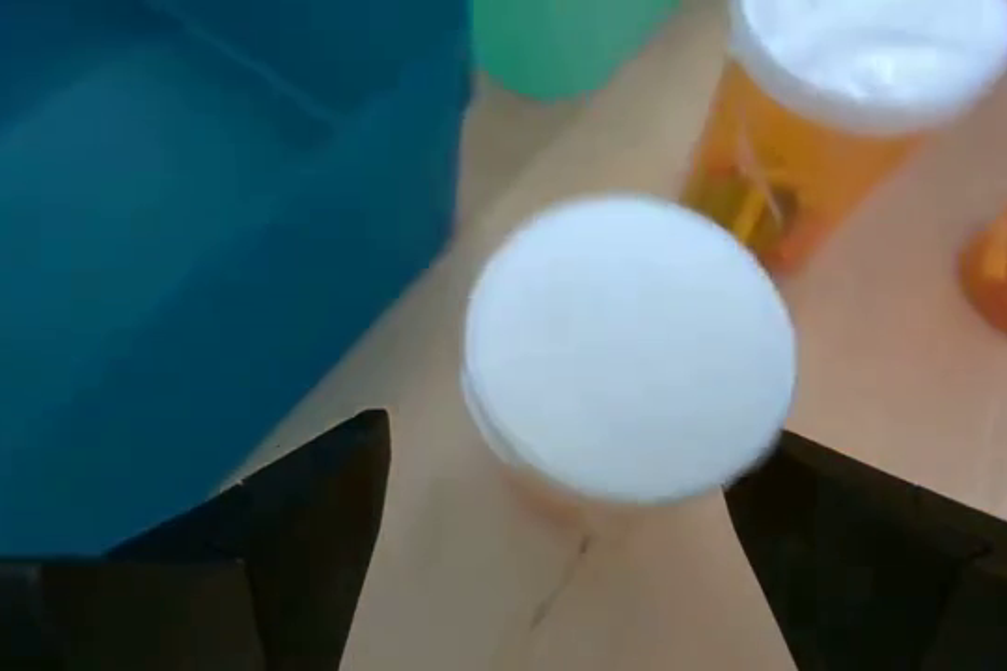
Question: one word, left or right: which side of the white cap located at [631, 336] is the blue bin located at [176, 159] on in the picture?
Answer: Left.

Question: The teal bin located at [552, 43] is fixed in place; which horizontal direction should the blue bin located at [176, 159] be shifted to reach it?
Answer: Right.

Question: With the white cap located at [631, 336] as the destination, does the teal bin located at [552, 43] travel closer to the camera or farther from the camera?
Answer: Closer.

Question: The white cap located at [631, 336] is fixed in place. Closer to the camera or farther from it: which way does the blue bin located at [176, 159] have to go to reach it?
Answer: Closer.

